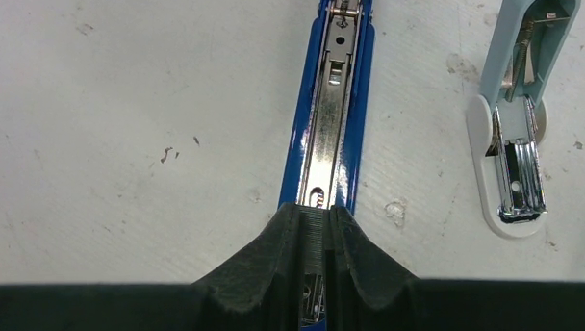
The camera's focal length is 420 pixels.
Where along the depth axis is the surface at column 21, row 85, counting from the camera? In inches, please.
Its depth is about 9 in.
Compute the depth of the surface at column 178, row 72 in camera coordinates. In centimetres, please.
22 cm, roughly.
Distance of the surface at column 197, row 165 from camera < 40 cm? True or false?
true
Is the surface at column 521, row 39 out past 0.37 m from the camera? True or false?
false
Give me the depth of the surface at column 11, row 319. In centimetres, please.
The depth is 3 cm.
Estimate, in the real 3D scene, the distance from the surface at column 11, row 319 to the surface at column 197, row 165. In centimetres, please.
I get 18 cm.
